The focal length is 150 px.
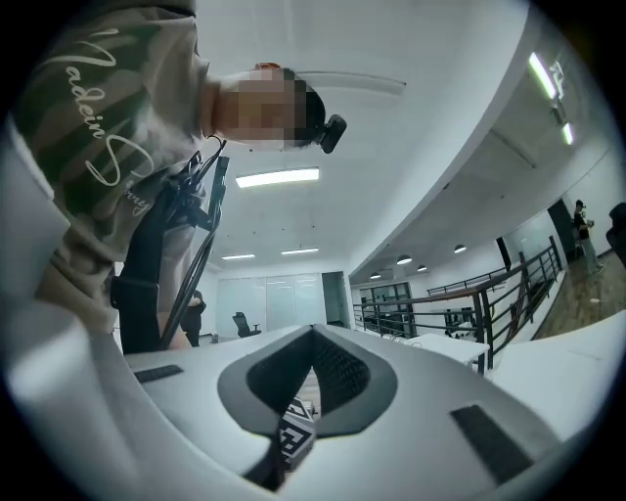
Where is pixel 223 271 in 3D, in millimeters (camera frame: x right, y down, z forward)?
(-3688, 985, 5578)

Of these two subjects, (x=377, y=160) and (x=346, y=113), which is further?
(x=377, y=160)

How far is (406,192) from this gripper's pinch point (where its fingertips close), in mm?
2327

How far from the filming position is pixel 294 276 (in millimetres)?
5484

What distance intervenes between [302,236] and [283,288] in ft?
6.761

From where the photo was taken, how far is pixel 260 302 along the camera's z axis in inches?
201.32

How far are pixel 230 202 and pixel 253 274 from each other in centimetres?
315.5

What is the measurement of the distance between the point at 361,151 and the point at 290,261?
176.38 inches

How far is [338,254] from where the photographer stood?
5.747 meters

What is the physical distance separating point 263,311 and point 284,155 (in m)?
4.945

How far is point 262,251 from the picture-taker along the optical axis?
5.752 meters

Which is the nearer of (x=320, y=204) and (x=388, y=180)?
(x=388, y=180)

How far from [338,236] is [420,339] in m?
4.642

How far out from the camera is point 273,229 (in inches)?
184.32

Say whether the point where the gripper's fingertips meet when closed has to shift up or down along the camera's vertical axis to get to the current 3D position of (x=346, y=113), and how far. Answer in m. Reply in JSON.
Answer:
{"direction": "up", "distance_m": 2.024}

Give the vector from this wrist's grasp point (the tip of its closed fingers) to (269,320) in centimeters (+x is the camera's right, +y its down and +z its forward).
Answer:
(-151.3, 255.5, 476.5)

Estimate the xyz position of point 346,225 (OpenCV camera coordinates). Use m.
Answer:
(1.129, -0.726, 4.646)

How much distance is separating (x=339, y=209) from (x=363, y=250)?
1.267 m

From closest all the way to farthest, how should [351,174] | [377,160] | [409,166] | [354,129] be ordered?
1. [409,166]
2. [354,129]
3. [377,160]
4. [351,174]

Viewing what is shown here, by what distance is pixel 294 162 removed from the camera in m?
2.507

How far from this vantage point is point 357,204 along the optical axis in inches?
144.59

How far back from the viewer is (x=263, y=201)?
3382 millimetres

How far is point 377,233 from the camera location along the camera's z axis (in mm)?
2960

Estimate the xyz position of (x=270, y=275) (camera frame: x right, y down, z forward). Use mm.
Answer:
(-1596, 1061, 5516)

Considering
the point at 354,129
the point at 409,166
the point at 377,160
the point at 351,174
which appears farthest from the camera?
the point at 351,174

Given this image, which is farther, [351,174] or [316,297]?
[316,297]

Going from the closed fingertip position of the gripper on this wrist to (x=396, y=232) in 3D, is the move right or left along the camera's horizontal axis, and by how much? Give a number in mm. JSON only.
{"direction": "right", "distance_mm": 1465}
